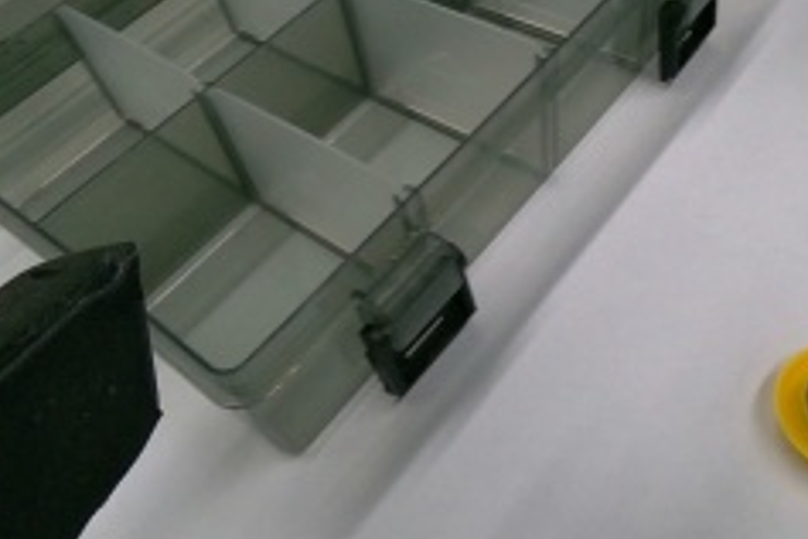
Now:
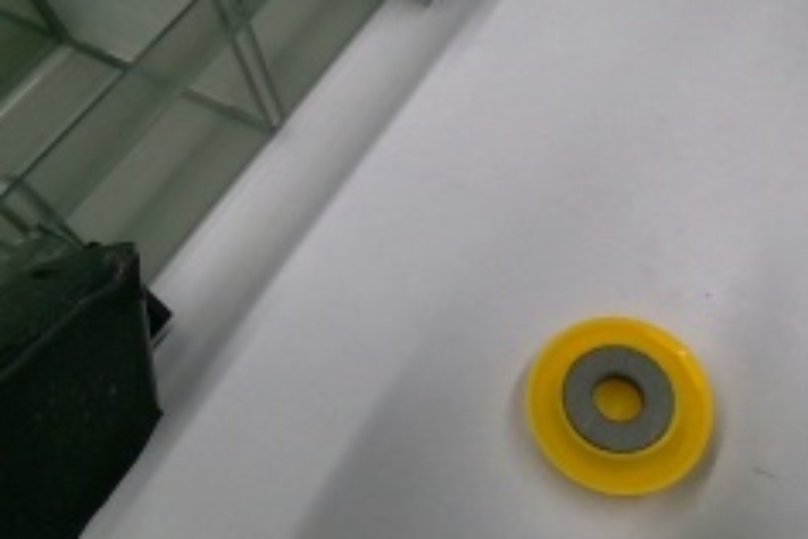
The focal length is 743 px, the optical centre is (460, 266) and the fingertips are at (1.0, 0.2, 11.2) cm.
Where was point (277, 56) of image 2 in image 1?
[560, 120]
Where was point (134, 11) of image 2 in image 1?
[450, 76]
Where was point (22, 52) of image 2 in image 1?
[334, 104]
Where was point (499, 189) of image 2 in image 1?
[737, 236]
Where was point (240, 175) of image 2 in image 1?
[518, 209]
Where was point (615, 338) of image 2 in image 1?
out of view
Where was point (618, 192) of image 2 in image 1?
out of view
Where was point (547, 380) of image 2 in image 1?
[792, 385]
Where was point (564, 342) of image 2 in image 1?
[807, 358]
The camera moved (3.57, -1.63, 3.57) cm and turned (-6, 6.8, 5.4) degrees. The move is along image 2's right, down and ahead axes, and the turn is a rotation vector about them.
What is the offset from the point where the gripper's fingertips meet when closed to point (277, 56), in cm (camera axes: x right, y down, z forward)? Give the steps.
Match in image 1: (560, 120)
Lens distortion: small
Without the rotation = (560, 120) rotated by (6, -6.8, -5.4) degrees = (455, 34)
Shift in x = 455 − 277 = 178 px
Pixels from centre = 455 − 460 = -5 px
Depth = (focal length × move right − pixels from centre × move ahead) / shift = (743 × 3.57 − (-5) × 3.57) / 178 = (2652.51 − (-17.85)) / 178 = 2670.36 / 178 = 15.0 cm
Right of the camera = (x − centre x) × depth / focal length = (277 − 460) × 15.0 / 743 = -3.7 cm
Down from the camera = (y − centre y) × depth / focal length = (56 − 266) × 15.0 / 743 = -4.2 cm
Offset = (right, down, depth) − fingertips = (-3.7, -4.2, 15.0) − (1.0, 0.2, 11.2) = (-4.7, -4.4, 3.8) cm
Between the fingers? no
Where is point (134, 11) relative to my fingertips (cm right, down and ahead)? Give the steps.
Match in image 1: (450, 76)
Lens distortion: small
Without the rotation = (450, 76) rotated by (6, -6.8, -5.4) degrees = (337, -6)
Shift in x = 337 − 134 = 203 px
Pixels from centre = 337 − 460 = -123 px
Depth = (focal length × move right − pixels from centre × move ahead) / shift = (743 × 3.57 − (-123) × 3.57) / 203 = (2652.51 − (-439.11)) / 203 = 3091.62 / 203 = 15.2 cm
Right of the camera = (x − centre x) × depth / focal length = (134 − 460) × 15.2 / 743 = -6.7 cm
Down from the camera = (y − centre y) × depth / focal length = (11 − 266) × 15.2 / 743 = -5.2 cm
Offset = (right, down, depth) − fingertips = (-6.7, -5.2, 15.2) − (1.0, 0.2, 11.2) = (-7.7, -5.4, 4.0) cm
Between the fingers? no
